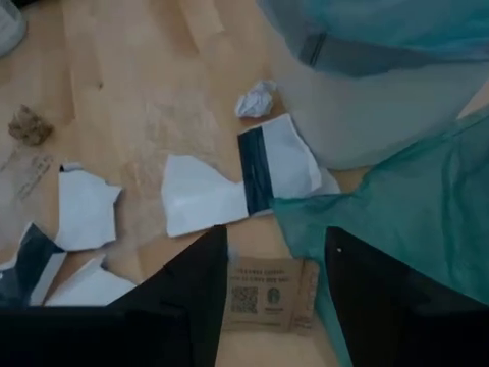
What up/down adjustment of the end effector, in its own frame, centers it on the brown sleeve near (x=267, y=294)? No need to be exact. The up/down offset of the brown sleeve near (x=267, y=294) from the tool axis, in the tool frame, is 13cm down.
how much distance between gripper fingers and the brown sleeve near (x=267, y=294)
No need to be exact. The Euclidean distance from the gripper fingertips to the brown sleeve near (x=267, y=294) is 19cm.
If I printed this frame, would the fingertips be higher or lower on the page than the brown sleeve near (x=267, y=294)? In the frame, the fingertips appear higher than the brown sleeve near (x=267, y=294).
